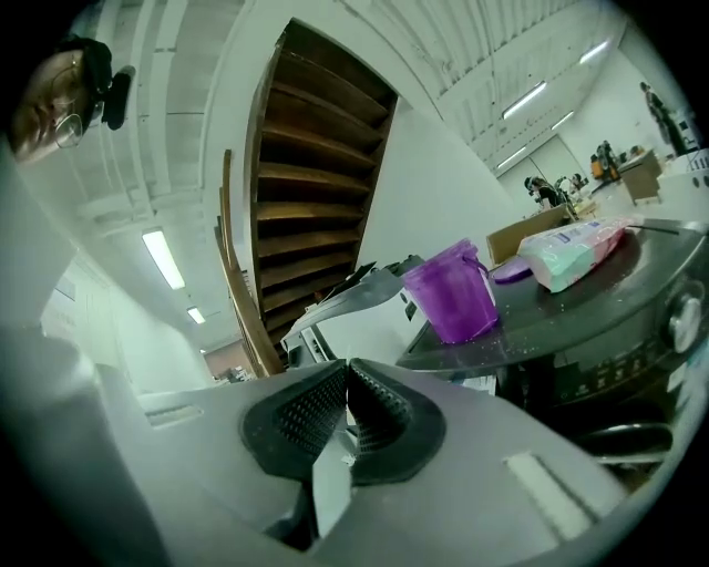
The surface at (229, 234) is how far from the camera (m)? 1.223 m
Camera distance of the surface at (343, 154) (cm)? 120.7 cm
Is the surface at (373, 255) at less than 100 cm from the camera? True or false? false
